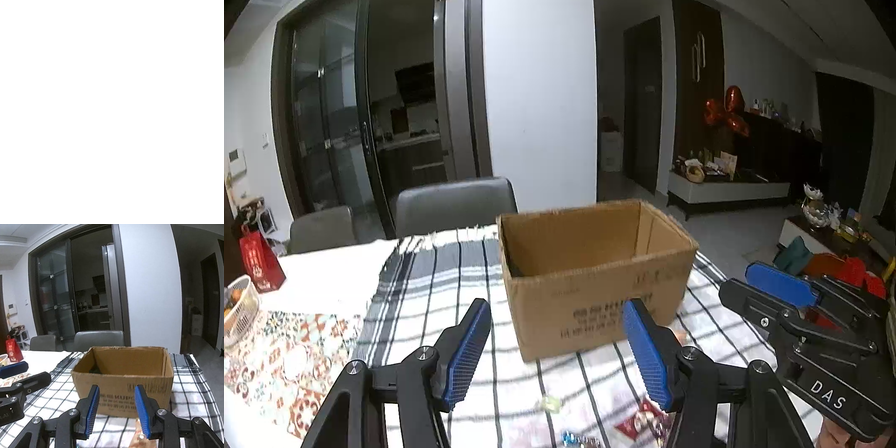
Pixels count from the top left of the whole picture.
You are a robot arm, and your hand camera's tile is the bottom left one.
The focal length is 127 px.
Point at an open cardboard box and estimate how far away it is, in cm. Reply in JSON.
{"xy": [125, 387], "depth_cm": 25.6}
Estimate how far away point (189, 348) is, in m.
2.272
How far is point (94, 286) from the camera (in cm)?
327.7
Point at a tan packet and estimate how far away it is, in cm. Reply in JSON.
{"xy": [141, 440], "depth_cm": 22.3}
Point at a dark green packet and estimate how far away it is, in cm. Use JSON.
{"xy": [96, 370], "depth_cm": 41.9}
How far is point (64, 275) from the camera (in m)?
1.394
